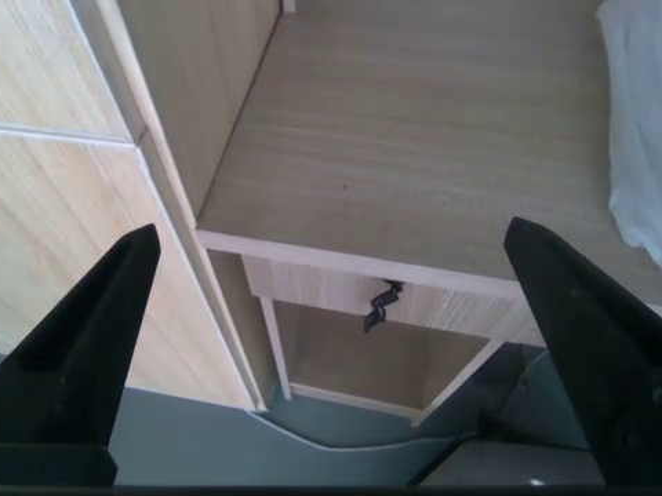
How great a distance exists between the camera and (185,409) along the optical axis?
3.249 feet

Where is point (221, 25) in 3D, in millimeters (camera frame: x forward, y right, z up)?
(371, -92, 187)

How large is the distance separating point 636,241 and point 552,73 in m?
0.23

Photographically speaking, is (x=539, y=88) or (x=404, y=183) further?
(x=539, y=88)

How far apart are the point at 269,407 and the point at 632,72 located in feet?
2.85

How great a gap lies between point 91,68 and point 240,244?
19.0cm

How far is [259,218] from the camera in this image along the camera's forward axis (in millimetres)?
390

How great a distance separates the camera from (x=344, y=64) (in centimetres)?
50.6

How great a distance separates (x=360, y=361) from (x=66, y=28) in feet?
2.73

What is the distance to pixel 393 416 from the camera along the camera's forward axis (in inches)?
39.59

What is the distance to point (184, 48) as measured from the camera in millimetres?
306

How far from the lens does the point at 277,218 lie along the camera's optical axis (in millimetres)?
390

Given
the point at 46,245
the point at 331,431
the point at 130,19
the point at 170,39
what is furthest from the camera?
the point at 331,431

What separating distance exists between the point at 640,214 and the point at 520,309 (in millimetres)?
124

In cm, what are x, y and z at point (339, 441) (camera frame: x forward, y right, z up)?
(97.5, 1.8, -42.5)

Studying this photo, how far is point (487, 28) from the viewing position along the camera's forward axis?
554 millimetres

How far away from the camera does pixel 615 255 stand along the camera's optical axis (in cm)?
38.5

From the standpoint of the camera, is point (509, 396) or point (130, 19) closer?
point (130, 19)

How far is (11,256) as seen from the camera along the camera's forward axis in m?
0.45

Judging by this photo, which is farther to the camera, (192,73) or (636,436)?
(192,73)

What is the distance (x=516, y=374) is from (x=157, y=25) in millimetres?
1049

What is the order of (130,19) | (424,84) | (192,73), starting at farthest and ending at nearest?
(424,84)
(192,73)
(130,19)

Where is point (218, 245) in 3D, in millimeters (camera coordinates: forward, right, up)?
(397, -102, 1)
